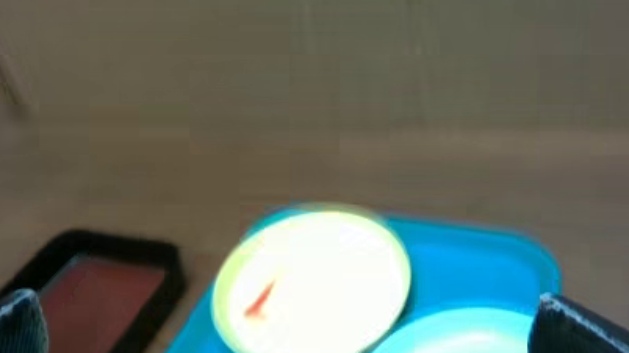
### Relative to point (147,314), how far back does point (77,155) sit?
36.8 cm

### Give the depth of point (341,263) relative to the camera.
50.5 cm

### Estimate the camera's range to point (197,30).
72.8 cm

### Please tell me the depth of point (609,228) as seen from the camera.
48.3 cm

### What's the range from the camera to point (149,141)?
82.5 cm

